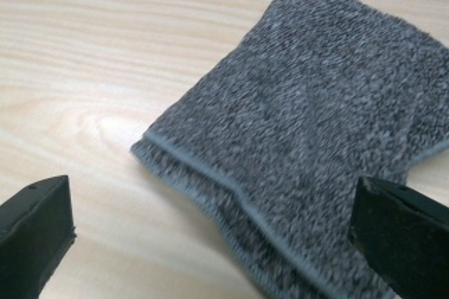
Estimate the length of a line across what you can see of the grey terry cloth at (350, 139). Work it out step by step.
True span ≈ 14.2 cm
Edge pixels: (237, 255), (442, 46)
Apparent span = √((442 − 237)² + (255 − 46)²) = 293 px
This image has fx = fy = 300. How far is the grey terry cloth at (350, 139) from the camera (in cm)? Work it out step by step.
Distance = focal length × true span ÷ apparent span = 300 × 14.2 ÷ 293 = 14.5 cm
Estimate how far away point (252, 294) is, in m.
0.140
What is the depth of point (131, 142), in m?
0.182
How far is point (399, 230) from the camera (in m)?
0.070
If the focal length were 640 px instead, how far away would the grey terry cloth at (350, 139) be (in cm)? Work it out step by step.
Distance = focal length × true span ÷ apparent span = 640 × 14.2 ÷ 293 = 31.0 cm
